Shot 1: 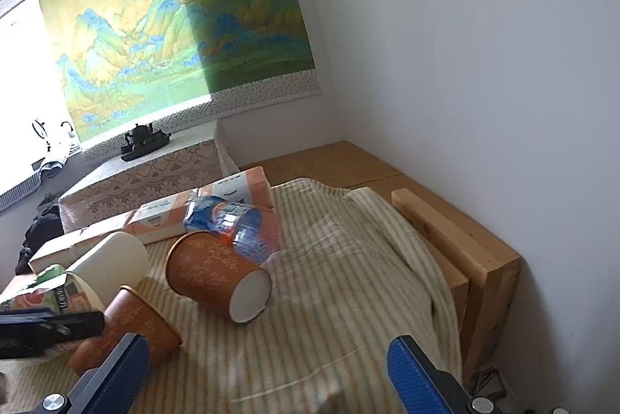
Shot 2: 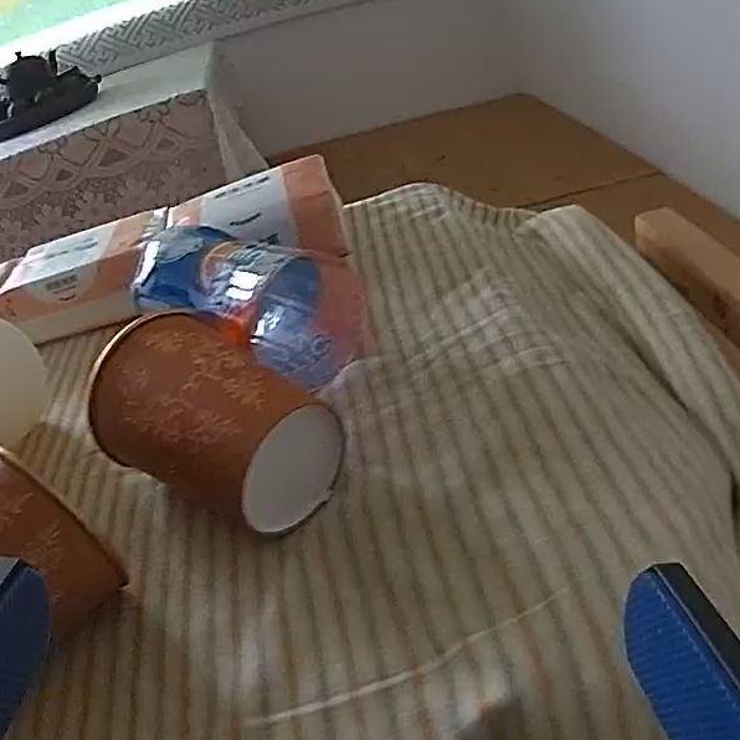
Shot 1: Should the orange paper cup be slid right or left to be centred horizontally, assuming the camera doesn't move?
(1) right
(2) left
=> 1
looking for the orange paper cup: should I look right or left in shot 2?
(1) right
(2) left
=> 2
